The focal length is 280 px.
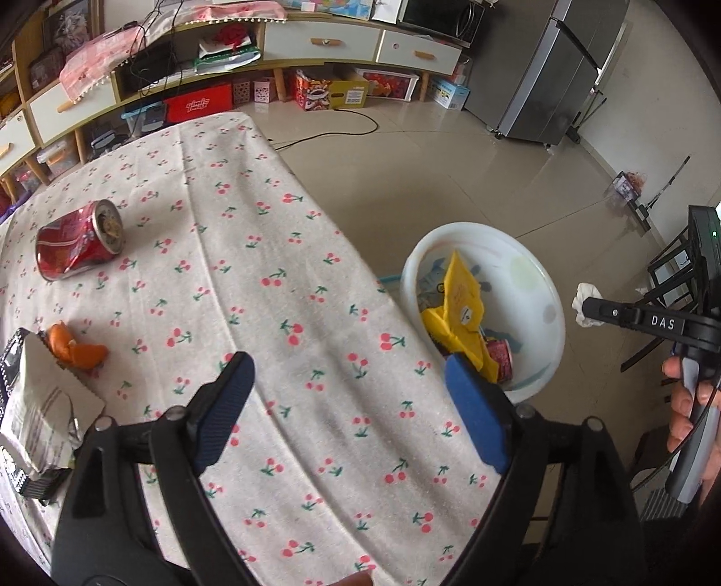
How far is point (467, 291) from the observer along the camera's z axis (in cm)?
27.4

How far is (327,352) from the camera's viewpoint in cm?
17.1

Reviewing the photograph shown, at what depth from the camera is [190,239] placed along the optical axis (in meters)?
0.192

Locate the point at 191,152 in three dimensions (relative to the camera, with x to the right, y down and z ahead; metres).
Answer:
(-0.171, -0.142, 0.242)

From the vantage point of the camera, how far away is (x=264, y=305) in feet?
0.581

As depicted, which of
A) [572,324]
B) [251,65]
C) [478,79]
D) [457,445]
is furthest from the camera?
[478,79]

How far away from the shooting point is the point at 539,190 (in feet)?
3.292

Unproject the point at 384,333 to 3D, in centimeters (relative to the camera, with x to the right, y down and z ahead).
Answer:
(2.5, 3.5, 18.7)

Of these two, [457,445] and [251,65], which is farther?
[251,65]

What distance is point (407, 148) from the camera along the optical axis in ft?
2.955

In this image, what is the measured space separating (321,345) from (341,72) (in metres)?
1.320

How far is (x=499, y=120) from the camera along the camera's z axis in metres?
1.122

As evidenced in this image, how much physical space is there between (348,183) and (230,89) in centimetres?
65.9

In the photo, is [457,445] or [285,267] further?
[285,267]

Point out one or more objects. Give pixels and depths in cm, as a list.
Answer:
- table [280, 253]: 20.3 cm
- bin [532, 289]: 27.1 cm

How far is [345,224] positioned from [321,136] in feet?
1.370

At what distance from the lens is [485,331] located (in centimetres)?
36.3

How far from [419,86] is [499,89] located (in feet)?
1.425
